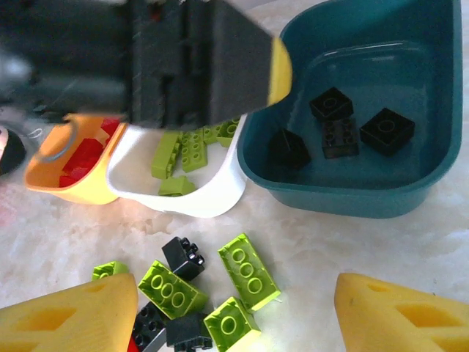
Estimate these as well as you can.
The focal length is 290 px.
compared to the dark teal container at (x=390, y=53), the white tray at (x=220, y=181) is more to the left in this shot.
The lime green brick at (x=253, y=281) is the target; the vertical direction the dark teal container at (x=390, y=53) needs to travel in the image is down.
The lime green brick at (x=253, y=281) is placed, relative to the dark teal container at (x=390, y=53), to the left in this shot.
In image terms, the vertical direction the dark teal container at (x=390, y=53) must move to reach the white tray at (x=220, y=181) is down.
